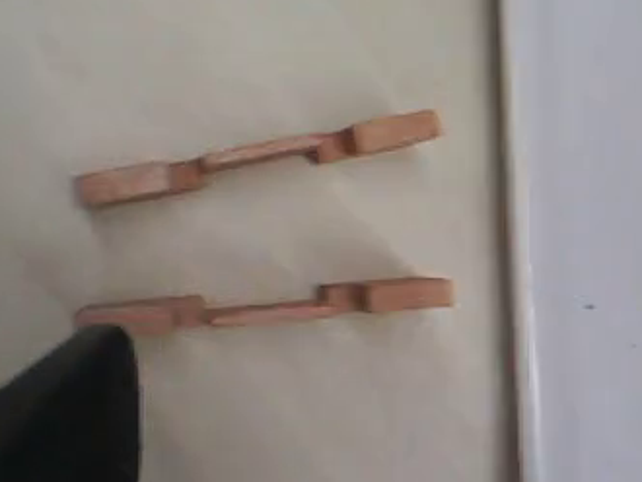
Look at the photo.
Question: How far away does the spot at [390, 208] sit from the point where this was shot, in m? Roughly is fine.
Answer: 0.22m

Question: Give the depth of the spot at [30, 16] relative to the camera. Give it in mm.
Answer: 208mm

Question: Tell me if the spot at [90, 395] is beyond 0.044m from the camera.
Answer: yes

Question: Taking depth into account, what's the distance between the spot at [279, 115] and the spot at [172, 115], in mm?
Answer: 24mm

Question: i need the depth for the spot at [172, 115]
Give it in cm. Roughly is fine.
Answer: 21cm

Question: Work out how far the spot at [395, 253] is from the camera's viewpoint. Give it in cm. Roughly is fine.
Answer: 22cm

